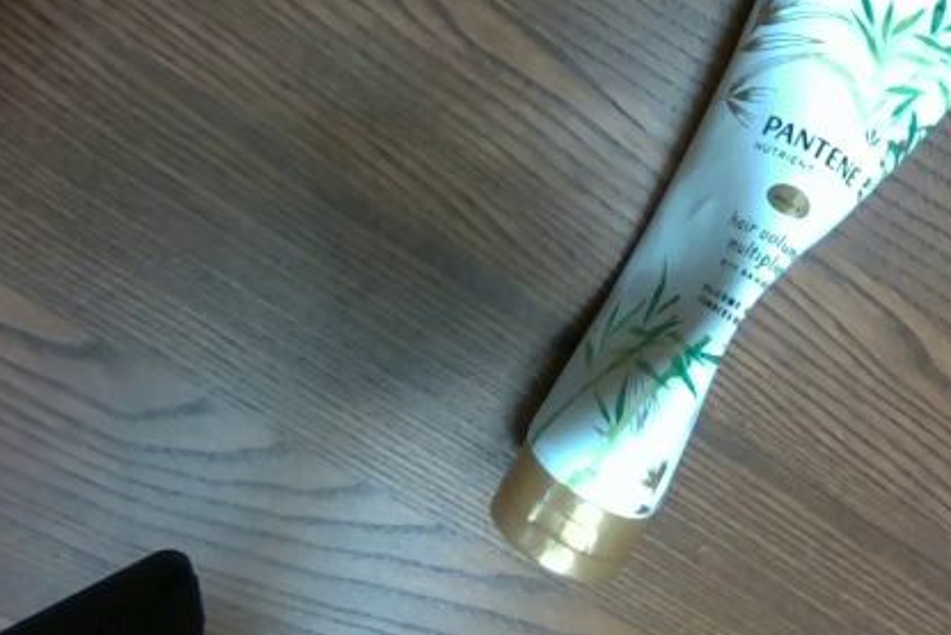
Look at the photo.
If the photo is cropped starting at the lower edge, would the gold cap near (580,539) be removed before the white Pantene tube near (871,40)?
yes
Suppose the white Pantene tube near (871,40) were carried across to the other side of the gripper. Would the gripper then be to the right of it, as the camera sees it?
yes
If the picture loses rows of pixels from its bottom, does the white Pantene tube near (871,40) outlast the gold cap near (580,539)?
yes
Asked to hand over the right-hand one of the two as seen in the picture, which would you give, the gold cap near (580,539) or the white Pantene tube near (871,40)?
the white Pantene tube
